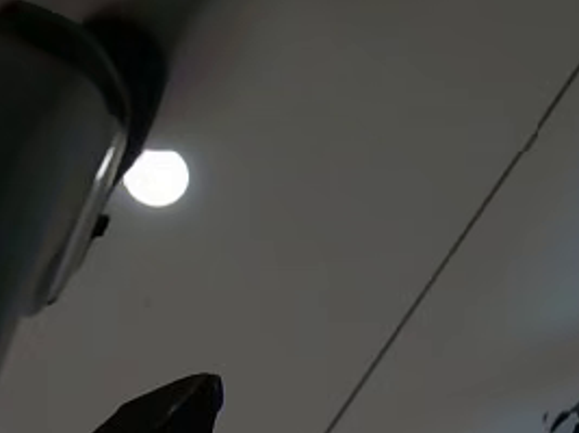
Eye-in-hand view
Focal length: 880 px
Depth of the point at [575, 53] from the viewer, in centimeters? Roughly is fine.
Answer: About 59 cm
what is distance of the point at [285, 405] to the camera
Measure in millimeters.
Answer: About 651 mm
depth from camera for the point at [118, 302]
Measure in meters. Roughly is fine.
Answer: About 0.63 m
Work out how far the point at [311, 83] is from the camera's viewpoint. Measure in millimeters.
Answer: About 596 mm
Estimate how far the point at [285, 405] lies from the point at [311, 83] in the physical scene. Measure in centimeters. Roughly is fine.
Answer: About 24 cm
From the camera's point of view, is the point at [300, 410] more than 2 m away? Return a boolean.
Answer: False
